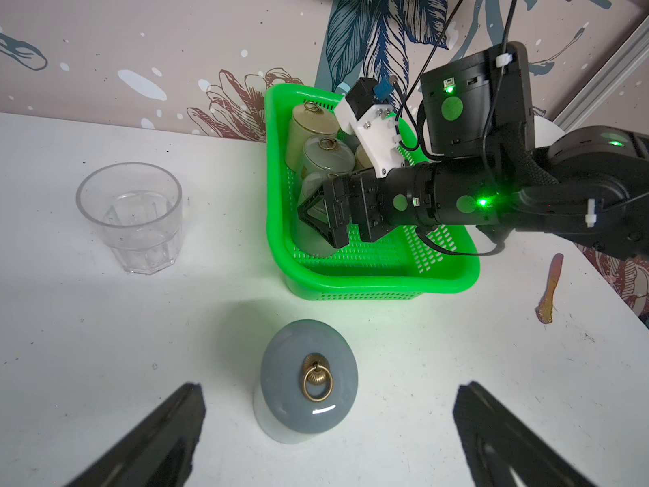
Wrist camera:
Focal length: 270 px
The camera is separated from the point at (478,297) by 43.9 centimeters.
Comparing how far the point at (412,423) and the point at (449,258) are from the camera, the farther is the point at (449,258).
The camera is separated from the point at (440,220) by 24.2 centimeters.
The point at (438,174) has a depth from the camera of 23.2 centimeters.
Looking at the point at (552,61) and the point at (260,418), the one further back is the point at (552,61).
Between the point at (440,220) and the point at (478,297), the distance is 26.4 centimeters.
